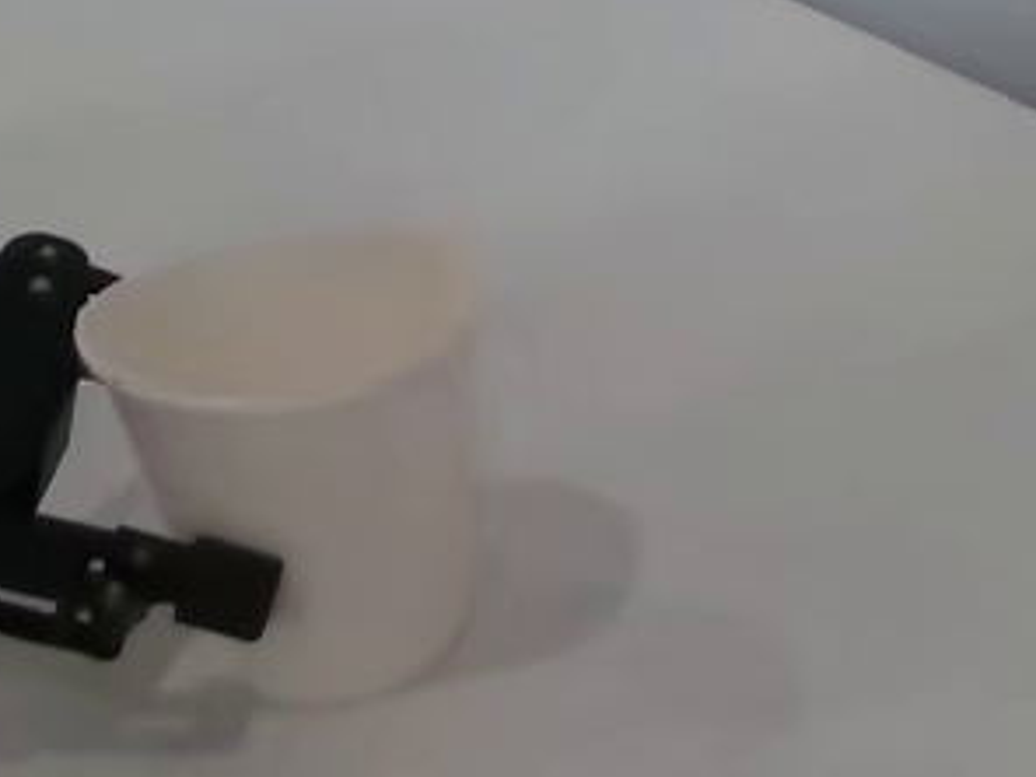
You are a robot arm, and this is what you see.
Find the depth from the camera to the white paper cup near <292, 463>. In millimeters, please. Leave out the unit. 393
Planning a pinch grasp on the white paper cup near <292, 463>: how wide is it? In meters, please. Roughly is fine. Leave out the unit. 0.06
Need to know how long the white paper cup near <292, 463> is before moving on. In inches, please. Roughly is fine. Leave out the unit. 4
